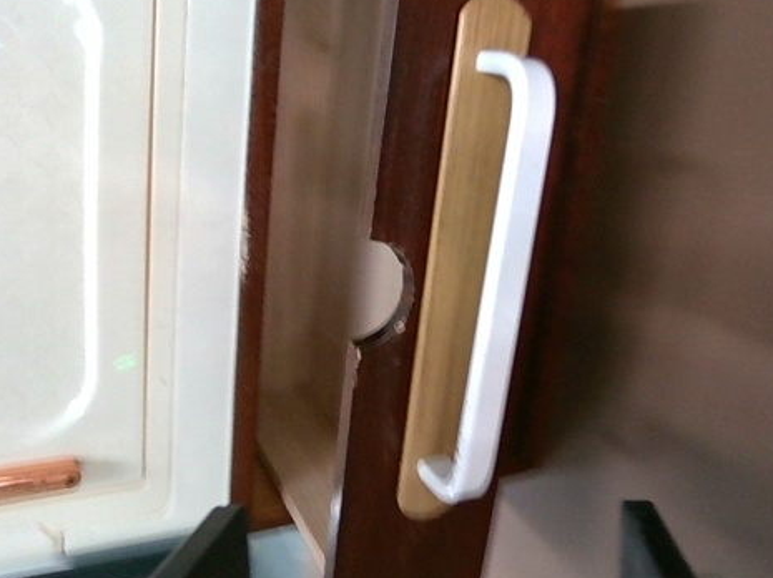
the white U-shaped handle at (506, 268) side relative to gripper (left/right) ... right
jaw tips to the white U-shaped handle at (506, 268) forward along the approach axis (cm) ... 7.6
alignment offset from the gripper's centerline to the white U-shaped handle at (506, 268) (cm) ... 2.3 right; 4.3 up
